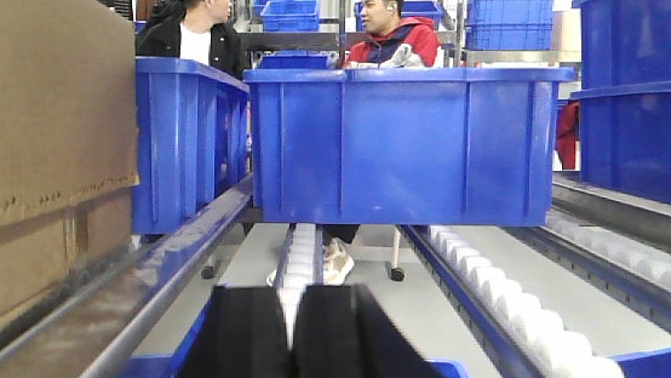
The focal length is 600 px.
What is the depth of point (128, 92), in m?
0.577
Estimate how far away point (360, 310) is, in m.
0.108
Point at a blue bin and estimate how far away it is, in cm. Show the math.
Location: (389, 145)
Opposite edges: (253, 146), (552, 146)
Span in pixels = 552 - 253 = 299 px
Actual span ~ 32.6 cm
Distance = focal length * actual span / span in pixels = 600 * 32.6 / 299 = 65.4 cm
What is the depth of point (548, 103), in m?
0.649
